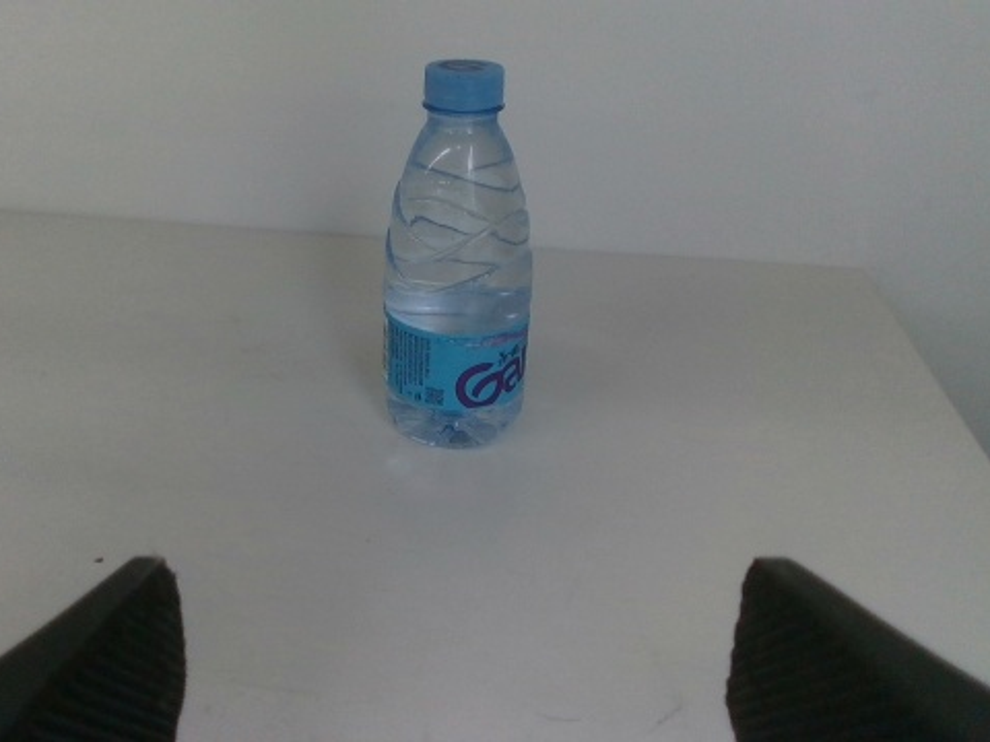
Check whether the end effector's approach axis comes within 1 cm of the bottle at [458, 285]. no
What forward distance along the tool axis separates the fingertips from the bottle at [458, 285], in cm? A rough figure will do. 27 cm
